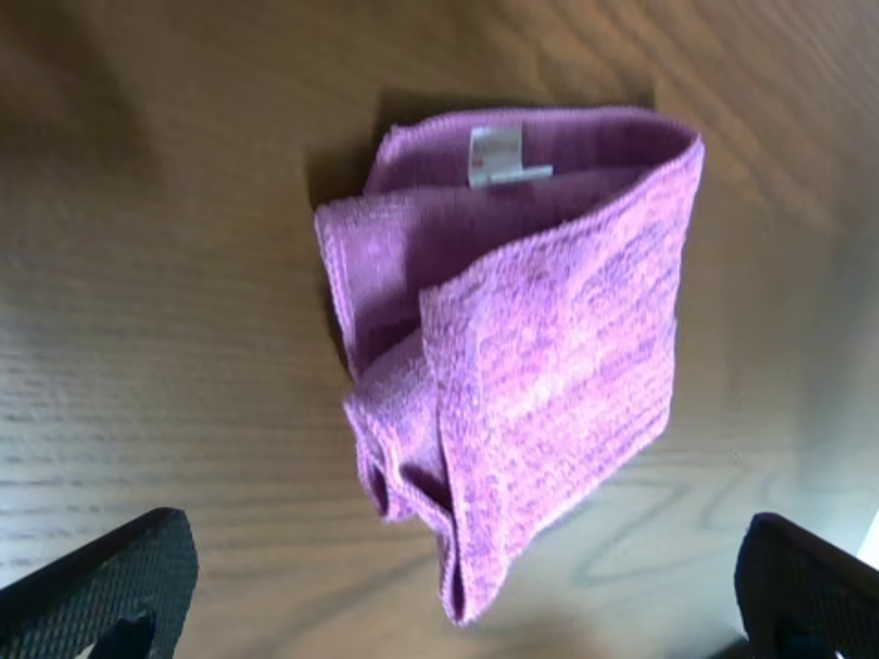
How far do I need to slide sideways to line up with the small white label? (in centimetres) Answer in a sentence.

It's 1.2 cm to the right.

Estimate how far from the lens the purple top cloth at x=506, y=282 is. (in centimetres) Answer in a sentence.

It's 16.1 cm away.

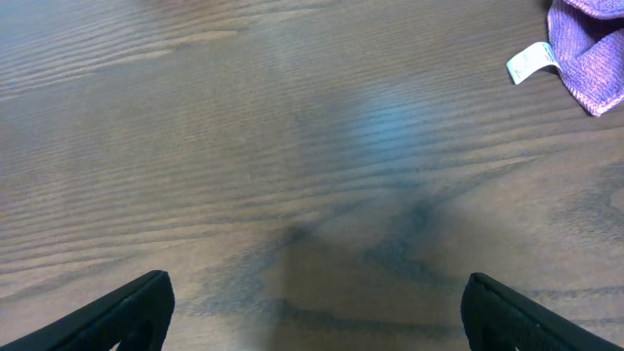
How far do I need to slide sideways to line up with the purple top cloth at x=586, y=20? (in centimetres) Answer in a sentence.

It's 18.6 cm to the right.

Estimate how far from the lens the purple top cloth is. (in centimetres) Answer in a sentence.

It's 21.4 cm away.

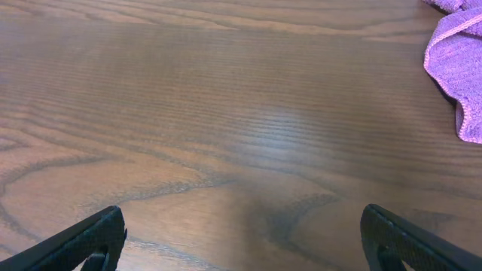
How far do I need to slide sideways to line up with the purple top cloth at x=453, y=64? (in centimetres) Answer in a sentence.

It's 19.8 cm to the right.

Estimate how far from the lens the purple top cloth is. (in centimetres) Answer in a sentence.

It's 22.4 cm away.

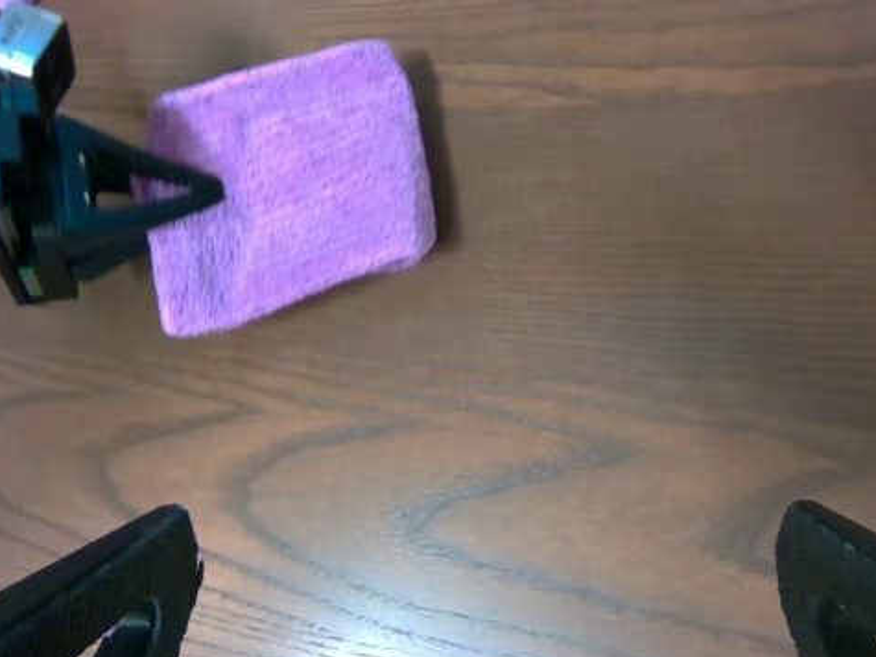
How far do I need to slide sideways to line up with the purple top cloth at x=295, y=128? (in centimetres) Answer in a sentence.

It's 9.9 cm to the left.

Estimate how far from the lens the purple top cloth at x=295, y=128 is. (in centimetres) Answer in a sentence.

It's 31.7 cm away.

